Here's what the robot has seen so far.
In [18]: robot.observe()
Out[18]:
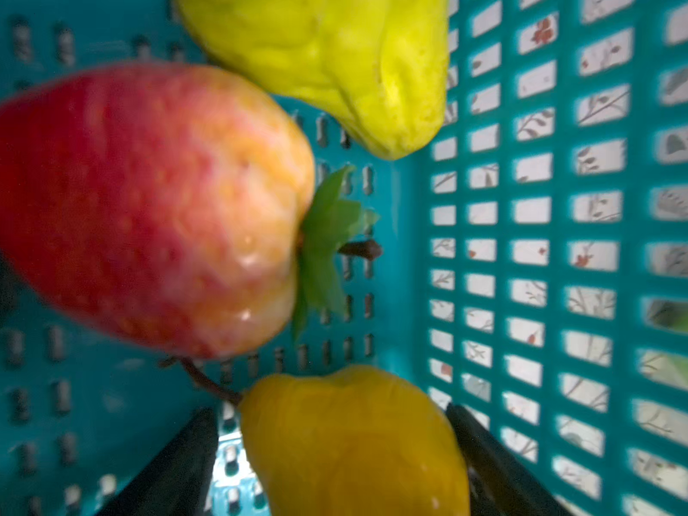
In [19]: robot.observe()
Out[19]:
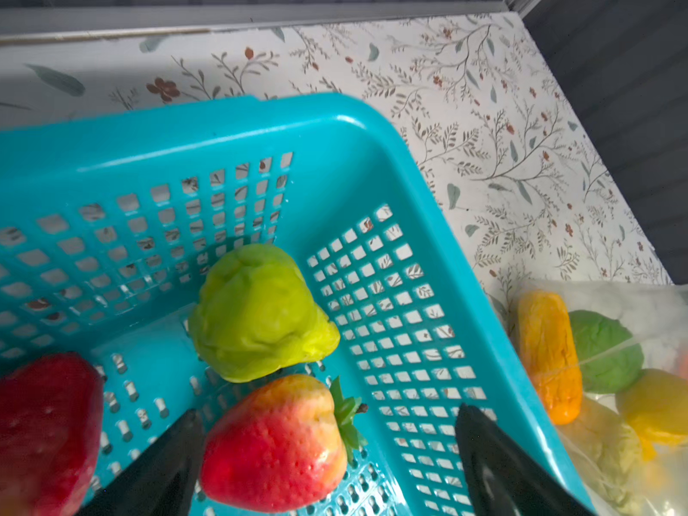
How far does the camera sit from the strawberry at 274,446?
approximately 0.134 metres
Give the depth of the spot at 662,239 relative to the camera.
approximately 0.551 metres
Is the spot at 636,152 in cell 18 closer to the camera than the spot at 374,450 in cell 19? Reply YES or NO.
YES
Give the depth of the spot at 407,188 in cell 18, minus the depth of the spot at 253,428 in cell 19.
-0.023 metres
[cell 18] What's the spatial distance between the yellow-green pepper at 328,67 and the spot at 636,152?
approximately 0.068 metres
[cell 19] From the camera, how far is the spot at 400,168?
approximately 0.135 metres
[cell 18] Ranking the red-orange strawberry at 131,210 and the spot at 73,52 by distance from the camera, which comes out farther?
the spot at 73,52
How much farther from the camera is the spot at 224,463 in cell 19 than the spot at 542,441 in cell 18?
0.052 metres
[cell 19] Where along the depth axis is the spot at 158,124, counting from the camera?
approximately 0.089 metres
